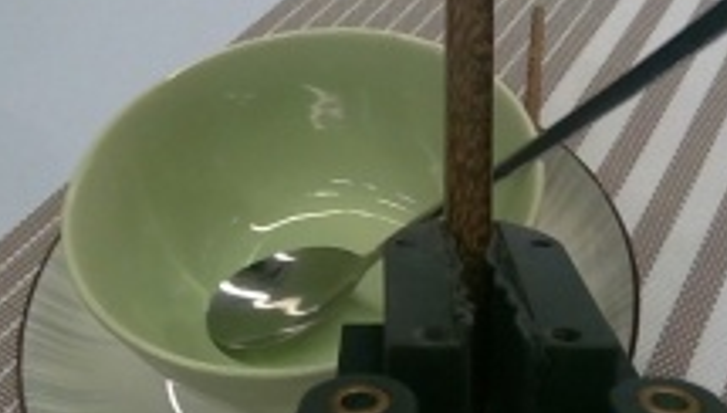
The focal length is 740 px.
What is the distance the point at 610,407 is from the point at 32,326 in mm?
193

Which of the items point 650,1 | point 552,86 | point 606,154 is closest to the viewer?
point 606,154

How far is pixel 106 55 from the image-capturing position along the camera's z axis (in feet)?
1.201

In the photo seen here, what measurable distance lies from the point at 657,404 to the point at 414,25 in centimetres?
30.3

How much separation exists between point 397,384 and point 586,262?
0.544 feet

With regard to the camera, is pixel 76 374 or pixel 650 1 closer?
pixel 76 374

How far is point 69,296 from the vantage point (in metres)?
0.233

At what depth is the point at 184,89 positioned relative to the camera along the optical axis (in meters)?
0.224

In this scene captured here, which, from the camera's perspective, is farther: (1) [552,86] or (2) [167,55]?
(2) [167,55]

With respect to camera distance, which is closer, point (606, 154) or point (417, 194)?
point (417, 194)

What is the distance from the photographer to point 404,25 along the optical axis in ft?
1.162

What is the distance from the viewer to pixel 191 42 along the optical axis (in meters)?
0.366

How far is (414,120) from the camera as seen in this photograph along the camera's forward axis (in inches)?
9.00

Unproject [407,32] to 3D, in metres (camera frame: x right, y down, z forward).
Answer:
(0.021, -0.082, 0.351)

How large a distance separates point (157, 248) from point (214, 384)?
7.6 cm

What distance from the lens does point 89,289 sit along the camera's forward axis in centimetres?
17.2

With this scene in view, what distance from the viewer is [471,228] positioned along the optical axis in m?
0.094

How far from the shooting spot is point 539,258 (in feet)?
0.295

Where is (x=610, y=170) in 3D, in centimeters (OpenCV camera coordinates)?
(9.4, -1.4, 27.6)

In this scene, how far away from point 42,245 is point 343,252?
0.132 meters

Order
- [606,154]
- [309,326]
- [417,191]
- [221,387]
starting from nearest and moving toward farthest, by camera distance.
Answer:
[221,387] < [309,326] < [417,191] < [606,154]

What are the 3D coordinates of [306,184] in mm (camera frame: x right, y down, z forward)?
(-19, -7, 248)

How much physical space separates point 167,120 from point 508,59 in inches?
6.60
